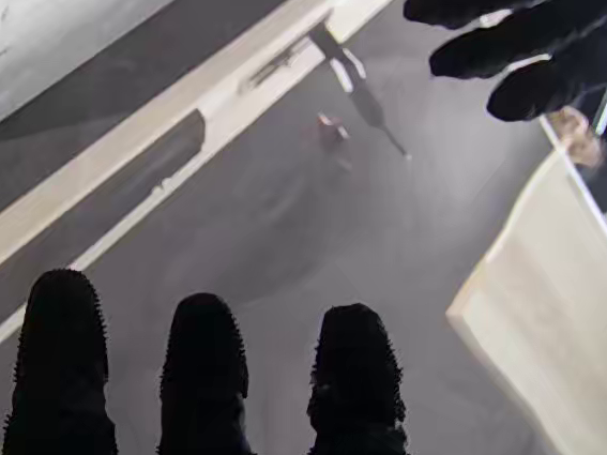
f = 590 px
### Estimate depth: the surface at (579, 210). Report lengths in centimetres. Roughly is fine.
~134 cm.

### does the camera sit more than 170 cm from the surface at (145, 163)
No.

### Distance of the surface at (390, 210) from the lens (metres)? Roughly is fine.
~0.96 m.

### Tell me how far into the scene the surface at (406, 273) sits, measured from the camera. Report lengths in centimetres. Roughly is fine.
~94 cm.

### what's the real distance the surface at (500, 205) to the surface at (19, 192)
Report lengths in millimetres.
~866 mm.

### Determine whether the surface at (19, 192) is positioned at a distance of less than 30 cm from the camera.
No.

